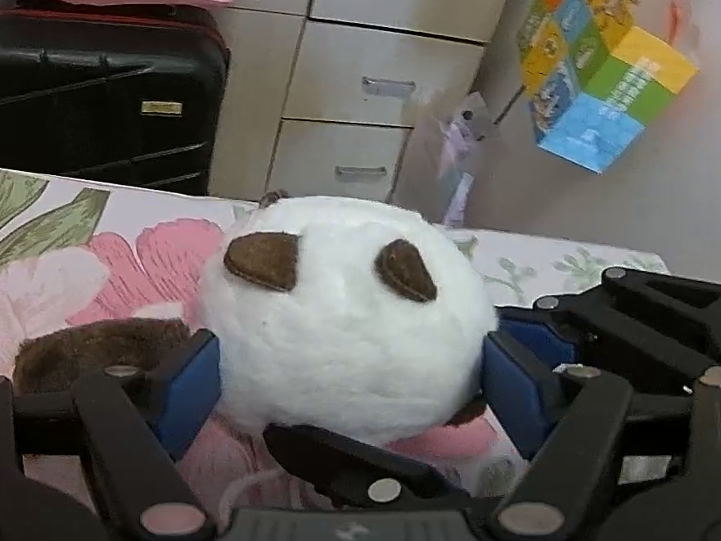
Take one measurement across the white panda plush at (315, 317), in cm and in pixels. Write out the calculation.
Real size ~ 6.9 cm
Opposite edges: (200, 307), (489, 332)
Size in the image = sqrt((489 - 200)**2 + (332 - 307)**2) = 290 px
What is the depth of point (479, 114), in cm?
105.6
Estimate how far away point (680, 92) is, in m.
0.633
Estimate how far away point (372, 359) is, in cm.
12.9
